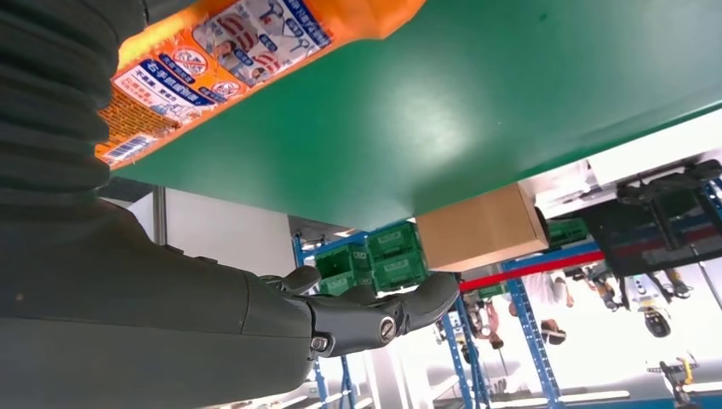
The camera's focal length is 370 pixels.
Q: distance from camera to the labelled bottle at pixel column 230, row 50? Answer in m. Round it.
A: 0.17 metres
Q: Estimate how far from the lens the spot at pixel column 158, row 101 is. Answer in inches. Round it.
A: 7 inches
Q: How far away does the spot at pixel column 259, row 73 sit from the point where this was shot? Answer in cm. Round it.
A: 19 centimetres
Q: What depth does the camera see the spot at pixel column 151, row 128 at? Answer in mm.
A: 198 millimetres
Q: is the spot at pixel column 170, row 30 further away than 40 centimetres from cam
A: no
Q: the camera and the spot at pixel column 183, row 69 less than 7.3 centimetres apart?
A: no
